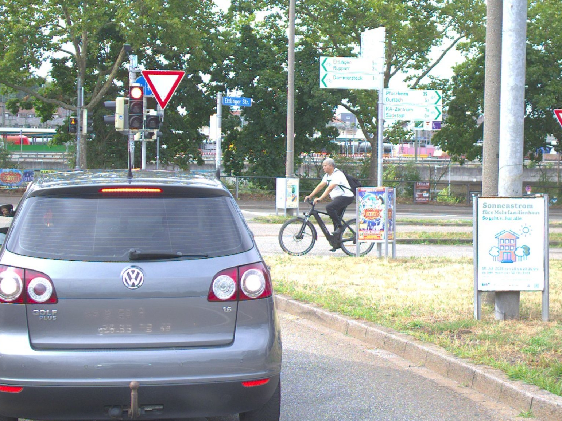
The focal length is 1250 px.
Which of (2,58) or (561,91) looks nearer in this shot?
(2,58)

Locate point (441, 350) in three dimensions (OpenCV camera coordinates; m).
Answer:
(1.28, 1.11, 9.95)

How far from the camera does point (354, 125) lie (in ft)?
167

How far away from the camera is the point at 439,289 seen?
15047mm

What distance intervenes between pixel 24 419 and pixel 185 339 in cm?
96

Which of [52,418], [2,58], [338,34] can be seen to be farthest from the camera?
[338,34]

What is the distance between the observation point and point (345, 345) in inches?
444

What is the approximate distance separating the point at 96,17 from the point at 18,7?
157 inches

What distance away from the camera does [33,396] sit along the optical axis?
21.4ft

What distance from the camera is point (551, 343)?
976 centimetres

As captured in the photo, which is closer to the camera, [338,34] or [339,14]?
[339,14]

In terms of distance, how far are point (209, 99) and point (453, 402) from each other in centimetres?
3992

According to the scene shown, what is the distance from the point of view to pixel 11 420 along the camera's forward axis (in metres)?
6.60

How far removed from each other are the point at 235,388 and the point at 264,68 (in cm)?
4163

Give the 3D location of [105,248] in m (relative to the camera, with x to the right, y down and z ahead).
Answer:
(-1.14, 0.25, 8.11)

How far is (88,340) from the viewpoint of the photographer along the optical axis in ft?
21.7

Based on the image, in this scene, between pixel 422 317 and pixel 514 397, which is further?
pixel 422 317

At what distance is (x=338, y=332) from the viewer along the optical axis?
483 inches

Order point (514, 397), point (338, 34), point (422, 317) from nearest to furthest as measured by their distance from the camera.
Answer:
1. point (514, 397)
2. point (422, 317)
3. point (338, 34)

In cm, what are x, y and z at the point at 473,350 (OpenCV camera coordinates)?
(151, 109, 979)

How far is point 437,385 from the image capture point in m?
9.09

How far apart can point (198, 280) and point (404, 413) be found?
2064 millimetres

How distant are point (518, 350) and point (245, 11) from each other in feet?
128
